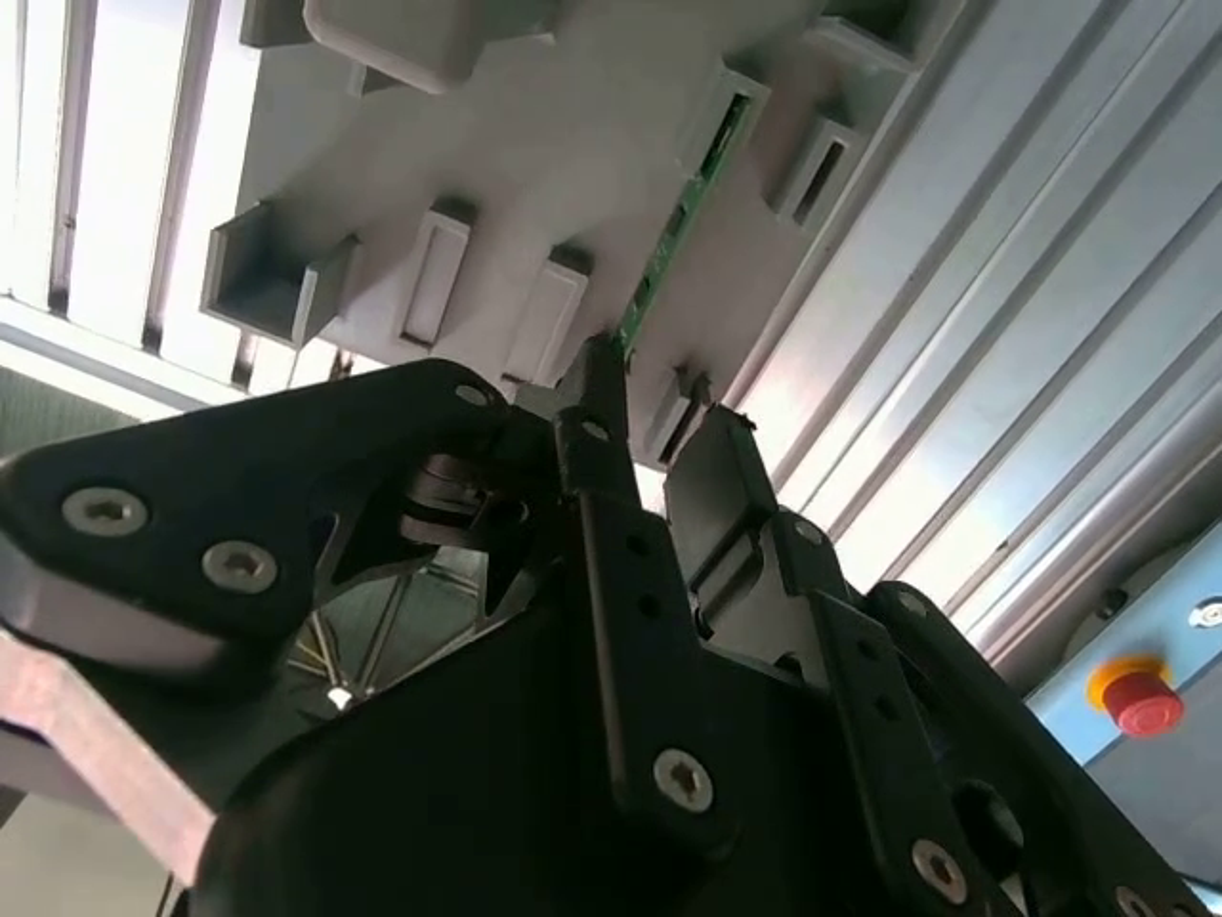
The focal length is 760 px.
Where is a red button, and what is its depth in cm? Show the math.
Location: (1142, 705)
Opposite edges: (1125, 676), (1163, 733)
Apparent size = sqrt((1163 - 1125)**2 + (733 - 676)**2) = 69 px
Actual size ~ 3.0 cm
Distance from the camera = focal length * actual size / apparent size = 760 * 3.0 / 69 = 33.0 cm
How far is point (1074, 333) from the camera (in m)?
0.306
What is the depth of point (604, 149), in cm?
27.1
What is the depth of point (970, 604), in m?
0.384
